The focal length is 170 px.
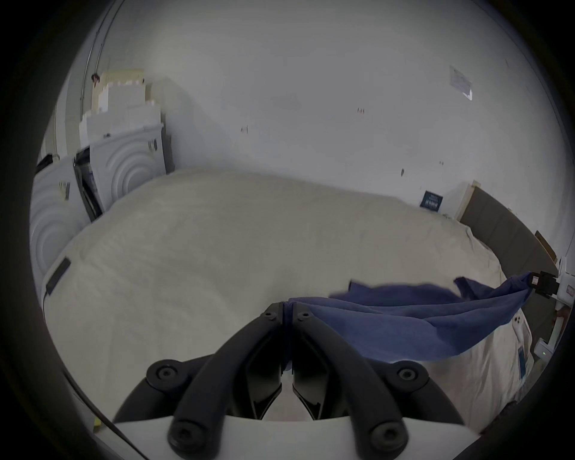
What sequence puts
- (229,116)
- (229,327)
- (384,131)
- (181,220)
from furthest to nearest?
(229,116)
(384,131)
(181,220)
(229,327)

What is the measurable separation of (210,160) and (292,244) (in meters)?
0.94

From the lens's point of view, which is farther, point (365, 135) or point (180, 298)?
point (365, 135)

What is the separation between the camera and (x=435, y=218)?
29.46 inches

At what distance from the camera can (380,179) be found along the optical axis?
89.6 centimetres

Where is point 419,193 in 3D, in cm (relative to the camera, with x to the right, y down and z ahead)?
(85.8, -24.3, 87.4)

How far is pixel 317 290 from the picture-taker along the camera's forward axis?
33.9 centimetres

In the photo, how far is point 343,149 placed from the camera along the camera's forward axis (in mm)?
849

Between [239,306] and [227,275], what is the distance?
79 millimetres

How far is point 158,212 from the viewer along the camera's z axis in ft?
1.66

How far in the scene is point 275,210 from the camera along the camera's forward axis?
589 millimetres

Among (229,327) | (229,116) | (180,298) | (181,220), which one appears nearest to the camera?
(229,327)

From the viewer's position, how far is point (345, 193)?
0.82 m

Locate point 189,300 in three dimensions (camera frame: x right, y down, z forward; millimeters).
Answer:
(-195, 139, 280)

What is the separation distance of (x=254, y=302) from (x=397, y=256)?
17.08 inches

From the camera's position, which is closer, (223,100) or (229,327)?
(229,327)

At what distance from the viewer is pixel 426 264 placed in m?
0.43

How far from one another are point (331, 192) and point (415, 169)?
59.6cm

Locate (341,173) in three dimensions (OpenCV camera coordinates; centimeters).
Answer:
(31.5, -33.6, 92.7)

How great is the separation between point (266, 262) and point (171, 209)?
431 millimetres

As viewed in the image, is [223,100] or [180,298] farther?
[223,100]

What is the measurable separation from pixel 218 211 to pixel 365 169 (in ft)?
2.69

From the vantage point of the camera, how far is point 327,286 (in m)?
0.35
